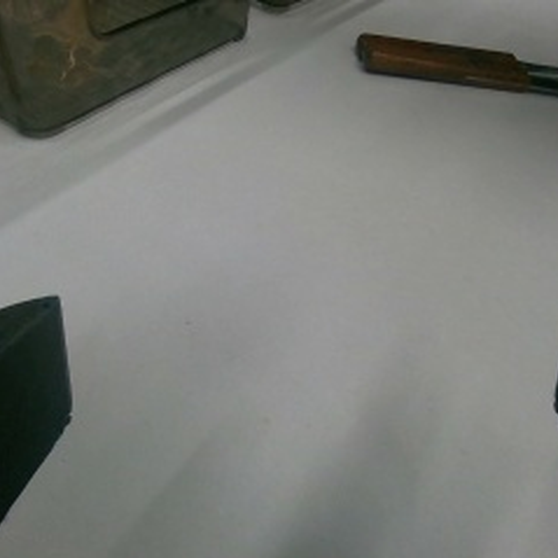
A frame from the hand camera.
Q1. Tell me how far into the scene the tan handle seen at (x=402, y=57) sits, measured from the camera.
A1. 28 centimeters

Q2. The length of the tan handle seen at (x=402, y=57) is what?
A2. 10 centimeters

